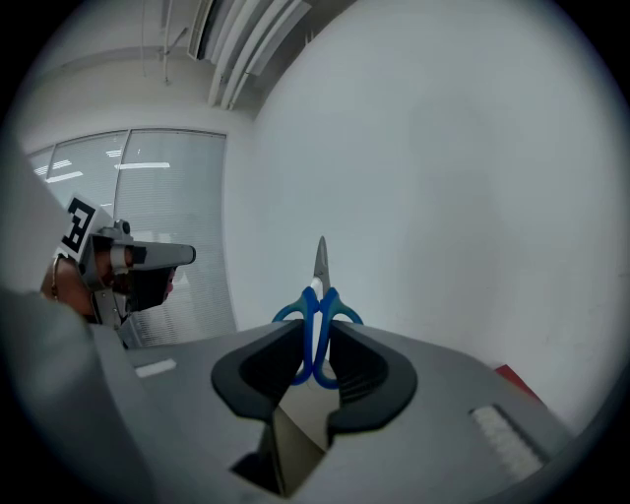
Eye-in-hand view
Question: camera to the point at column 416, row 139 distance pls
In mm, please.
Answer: 295

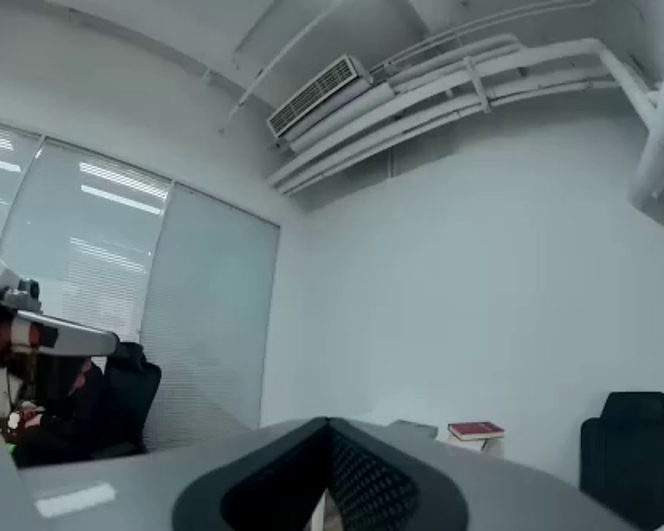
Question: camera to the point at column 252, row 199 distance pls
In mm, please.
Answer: 2235

